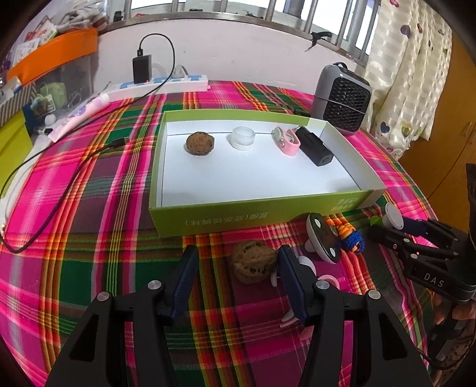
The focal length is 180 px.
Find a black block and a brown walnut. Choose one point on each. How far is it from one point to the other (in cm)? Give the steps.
Black block: pixel (314, 146), depth ≈ 21.5 cm
Brown walnut: pixel (251, 264), depth ≈ 10.4 cm
Difference across the image ≈ 14.2 cm
Depth difference = 21.5 - 10.4 = 11.1 cm
Total distance = √(difference across the image² + depth difference²) = √(14.2² + 11.1²) = 18.0 cm
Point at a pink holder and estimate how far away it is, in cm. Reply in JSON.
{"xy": [286, 142], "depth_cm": 21.1}
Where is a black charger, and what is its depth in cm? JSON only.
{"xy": [142, 69], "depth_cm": 27.7}
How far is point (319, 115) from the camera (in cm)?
28.1
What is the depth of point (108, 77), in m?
0.35
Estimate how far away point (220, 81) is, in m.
0.43
